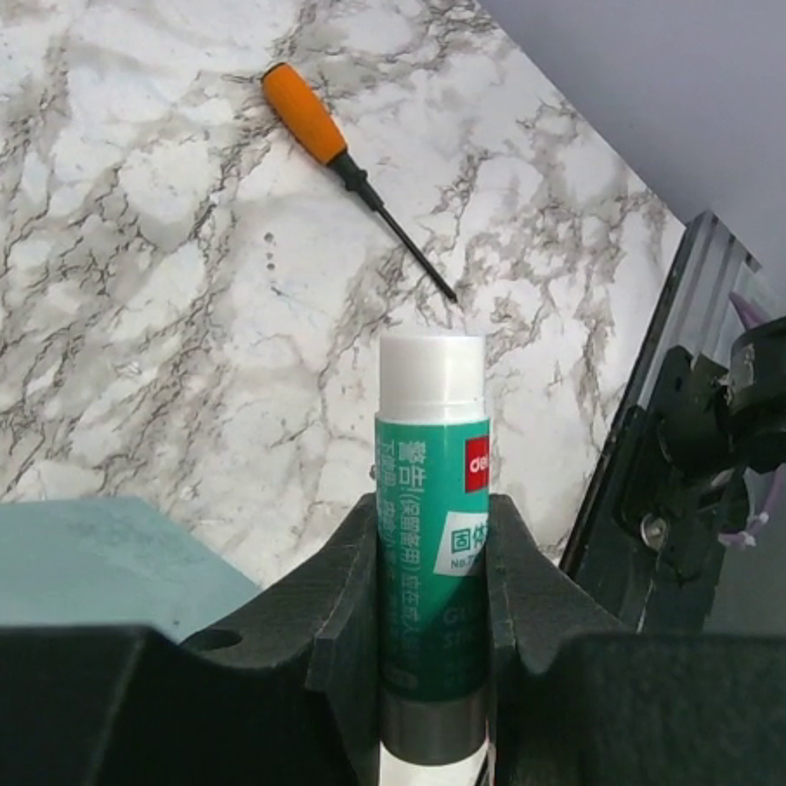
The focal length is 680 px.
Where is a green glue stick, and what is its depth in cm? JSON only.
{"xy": [431, 460], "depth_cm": 10.7}
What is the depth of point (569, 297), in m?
0.557
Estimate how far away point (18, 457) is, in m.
0.298
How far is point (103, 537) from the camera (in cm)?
30.6
